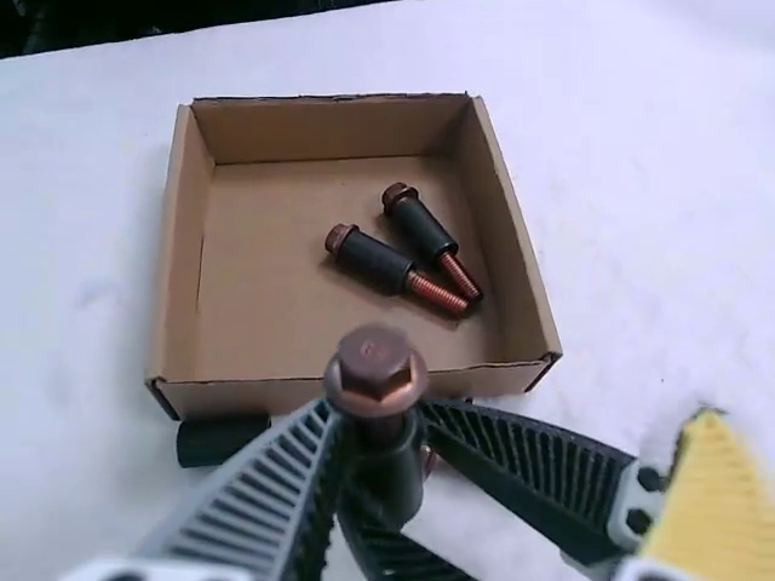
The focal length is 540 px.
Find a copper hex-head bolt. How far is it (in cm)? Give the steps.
Position in the image: (437, 247)
Opposite edges: (388, 187), (482, 296)
Apparent size = sqrt((482 - 388)^2 + (296 - 187)^2) = 144 px
Physical size: about 7.2 cm
Depth = focal length * physical size / apparent size = 540 * 7.2 / 144 = 27.0 cm
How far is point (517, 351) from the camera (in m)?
0.225
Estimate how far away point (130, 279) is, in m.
0.256
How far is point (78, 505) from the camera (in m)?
0.205
